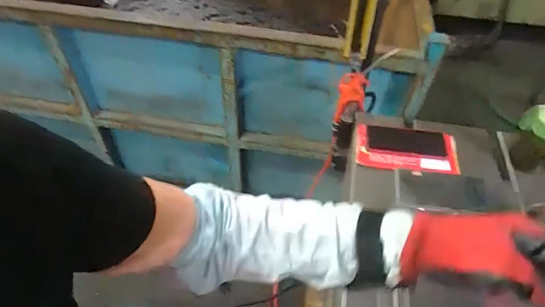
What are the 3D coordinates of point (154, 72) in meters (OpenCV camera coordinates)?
(-0.421, -0.290, 1.323)

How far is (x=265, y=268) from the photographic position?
0.357 metres

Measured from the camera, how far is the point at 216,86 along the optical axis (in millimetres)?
1283

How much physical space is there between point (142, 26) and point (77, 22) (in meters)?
0.229

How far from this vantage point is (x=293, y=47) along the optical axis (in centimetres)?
104.4

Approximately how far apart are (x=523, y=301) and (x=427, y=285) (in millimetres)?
218

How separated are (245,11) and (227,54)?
3.233 ft

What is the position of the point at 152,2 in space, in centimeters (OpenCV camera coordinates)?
(-63.6, -79.8, 195.6)

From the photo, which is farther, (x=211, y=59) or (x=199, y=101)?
(x=199, y=101)

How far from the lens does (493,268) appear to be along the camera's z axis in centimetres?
26.8

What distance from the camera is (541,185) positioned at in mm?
735

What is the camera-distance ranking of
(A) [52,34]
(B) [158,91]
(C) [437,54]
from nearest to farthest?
(C) [437,54] → (A) [52,34] → (B) [158,91]

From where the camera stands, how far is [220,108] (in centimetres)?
135.0

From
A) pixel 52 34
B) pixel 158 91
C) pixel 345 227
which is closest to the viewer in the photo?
pixel 345 227

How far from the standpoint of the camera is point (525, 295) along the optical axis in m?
0.267

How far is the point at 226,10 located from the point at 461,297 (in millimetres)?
1864

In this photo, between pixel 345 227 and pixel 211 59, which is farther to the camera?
pixel 211 59

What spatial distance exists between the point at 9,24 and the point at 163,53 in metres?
0.479

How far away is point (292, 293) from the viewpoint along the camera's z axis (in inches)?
55.60

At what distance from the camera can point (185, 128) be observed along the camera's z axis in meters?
1.432

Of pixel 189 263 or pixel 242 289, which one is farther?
pixel 242 289

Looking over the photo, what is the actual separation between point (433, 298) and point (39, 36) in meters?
1.318

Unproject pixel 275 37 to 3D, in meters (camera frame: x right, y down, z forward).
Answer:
(0.008, -0.326, 1.038)
